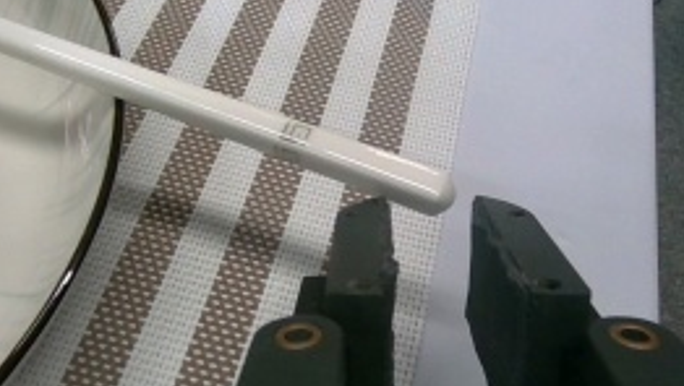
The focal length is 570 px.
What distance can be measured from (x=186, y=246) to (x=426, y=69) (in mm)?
85

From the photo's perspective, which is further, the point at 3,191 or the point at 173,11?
the point at 173,11

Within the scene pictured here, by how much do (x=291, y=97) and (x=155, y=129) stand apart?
0.121 feet

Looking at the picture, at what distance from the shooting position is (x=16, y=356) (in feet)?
0.301

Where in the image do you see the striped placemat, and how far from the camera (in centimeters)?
(351, 45), 17.1 centimeters

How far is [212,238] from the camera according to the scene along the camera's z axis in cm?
13.7

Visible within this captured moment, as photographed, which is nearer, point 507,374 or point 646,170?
point 507,374

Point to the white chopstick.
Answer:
(142, 76)

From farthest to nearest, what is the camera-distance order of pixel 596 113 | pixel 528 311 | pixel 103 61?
pixel 596 113
pixel 103 61
pixel 528 311

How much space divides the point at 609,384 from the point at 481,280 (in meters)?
0.032

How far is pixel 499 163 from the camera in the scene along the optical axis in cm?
15.2

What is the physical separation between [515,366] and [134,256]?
9.3cm

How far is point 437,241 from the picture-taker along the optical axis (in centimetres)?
13.9

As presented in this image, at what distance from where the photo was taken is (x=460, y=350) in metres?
0.125

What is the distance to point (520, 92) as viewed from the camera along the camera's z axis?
0.165 m

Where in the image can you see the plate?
(82,181)

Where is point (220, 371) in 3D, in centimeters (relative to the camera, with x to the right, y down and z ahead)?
(-2.6, 3.8, 12.1)

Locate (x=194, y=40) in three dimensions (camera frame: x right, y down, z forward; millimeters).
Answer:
(-43, -44, 170)

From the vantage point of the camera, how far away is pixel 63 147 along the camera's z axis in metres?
0.135

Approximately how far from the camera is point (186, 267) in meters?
0.133
